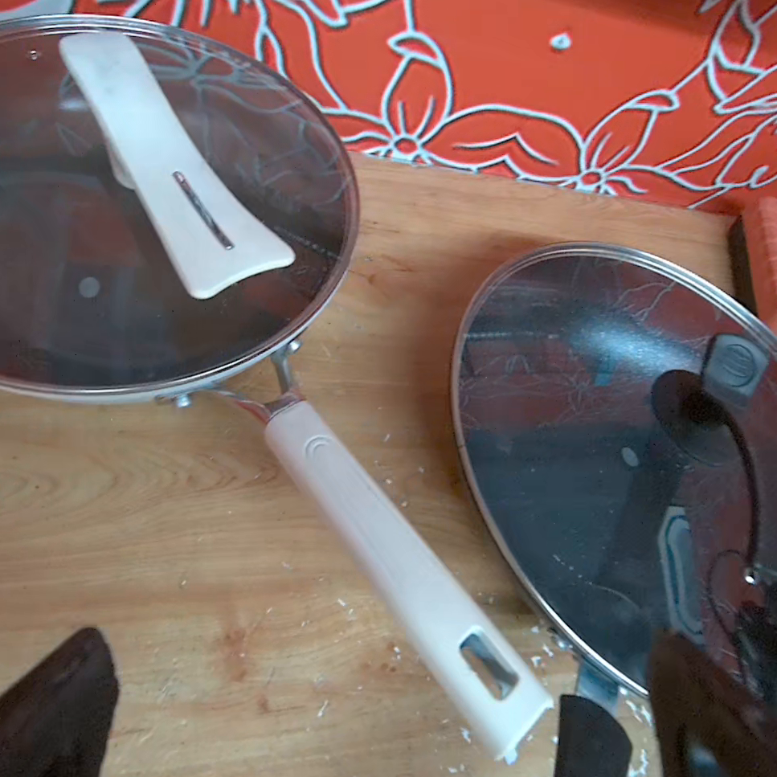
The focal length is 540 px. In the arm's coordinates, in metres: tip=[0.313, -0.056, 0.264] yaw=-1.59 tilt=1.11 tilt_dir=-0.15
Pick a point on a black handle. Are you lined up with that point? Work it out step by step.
Black handle: pixel (595, 750)
Going straight down, the gripper lands at: (265, 726)
Gap right in the picture ≈ 0.140 m
Gap up in the picture ≈ -0.012 m
Picture right, in the arm's axes = (cos(yaw), sin(yaw)) = (cos(-1.59), sin(-1.59)) = (-0.019, -1.000)
Picture up, in the arm's axes = (-sin(yaw), cos(yaw)) = (1.000, -0.019)
Move = gap right × picture right + gap up × picture up = 0.140 × (-0.019, -1.000) + (-0.012) × (1.000, -0.019) = (-0.015, -0.140) m
Goal = tip + move = (0.313, -0.056) + (-0.015, -0.140) = (0.298, -0.196) m
Length of the move = √((-0.015)² + (-0.140)²) = 0.141 m
Lined up (within 0.02 m)? 0.141 ≥ 0.02, so no
